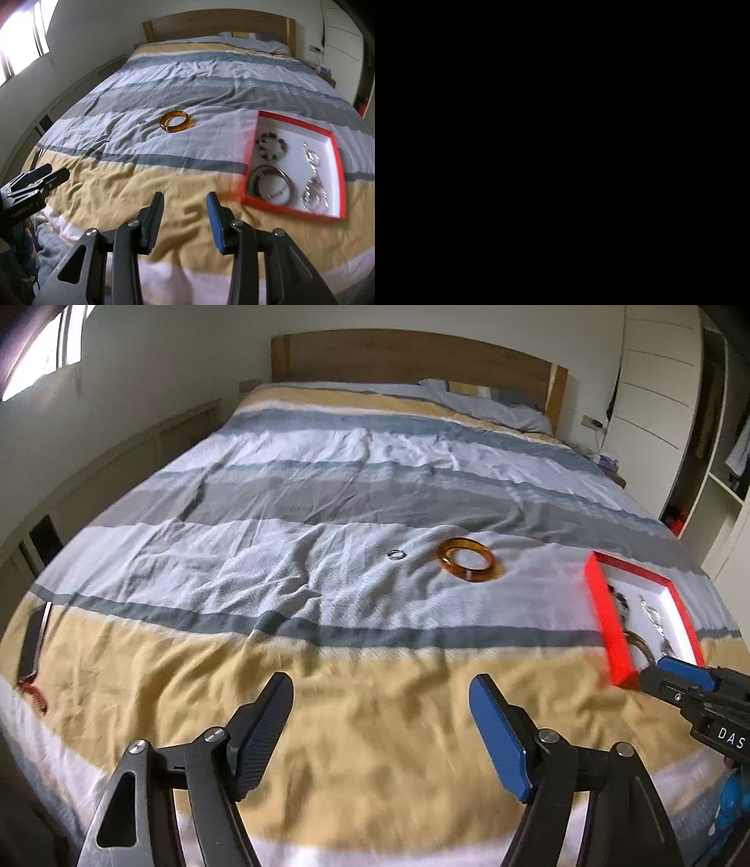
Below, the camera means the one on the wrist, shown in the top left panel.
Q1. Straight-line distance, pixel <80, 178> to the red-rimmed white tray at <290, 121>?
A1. Around 0.515 m

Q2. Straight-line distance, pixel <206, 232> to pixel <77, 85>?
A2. Around 1.760 m

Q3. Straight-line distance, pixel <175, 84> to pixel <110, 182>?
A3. Around 0.437 m

